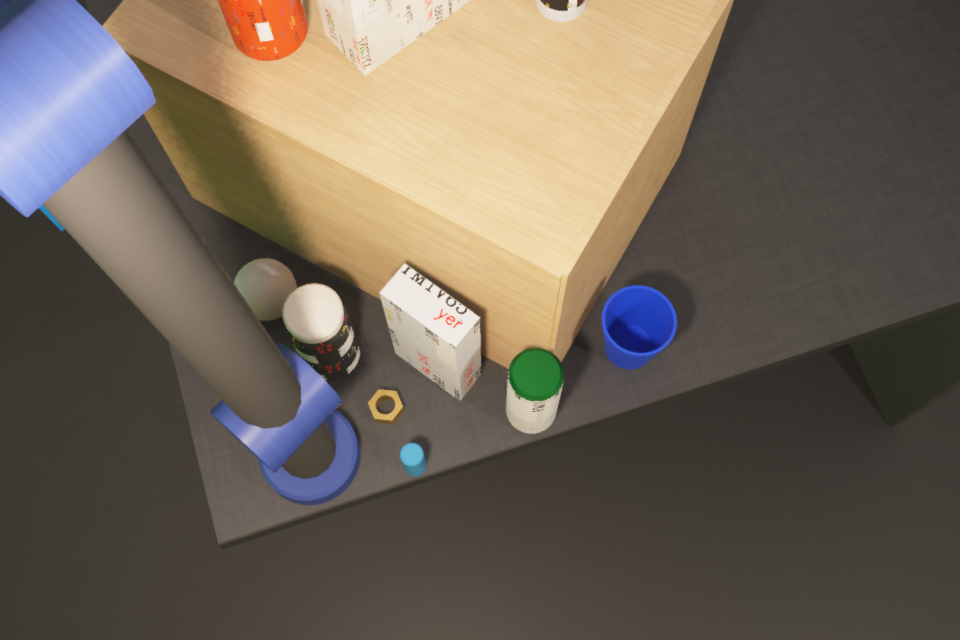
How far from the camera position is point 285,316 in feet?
3.345

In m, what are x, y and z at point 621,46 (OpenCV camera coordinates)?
(0.122, -0.236, 0.915)

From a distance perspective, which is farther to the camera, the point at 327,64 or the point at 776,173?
the point at 776,173

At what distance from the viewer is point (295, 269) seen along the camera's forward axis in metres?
1.181

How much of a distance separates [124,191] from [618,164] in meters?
0.444

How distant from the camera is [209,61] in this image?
35.93 inches

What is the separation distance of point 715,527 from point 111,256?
1.499 m

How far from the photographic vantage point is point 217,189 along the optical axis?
113.2cm

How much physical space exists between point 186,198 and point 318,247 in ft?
0.651

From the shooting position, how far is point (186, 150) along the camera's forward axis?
107.0 cm

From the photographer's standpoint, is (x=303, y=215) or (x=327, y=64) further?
(x=303, y=215)

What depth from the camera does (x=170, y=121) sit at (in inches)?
40.05

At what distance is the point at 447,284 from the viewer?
1.003 metres

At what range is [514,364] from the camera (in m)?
1.001

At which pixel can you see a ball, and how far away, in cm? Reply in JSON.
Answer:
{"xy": [265, 287], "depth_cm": 110.4}

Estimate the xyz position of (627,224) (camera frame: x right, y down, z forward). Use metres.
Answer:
(0.149, -0.096, 1.070)

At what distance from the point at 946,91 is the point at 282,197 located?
2.587ft

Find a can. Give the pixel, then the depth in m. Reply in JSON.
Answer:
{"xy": [534, 390], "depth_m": 0.992}

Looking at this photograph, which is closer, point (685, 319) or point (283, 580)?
point (685, 319)
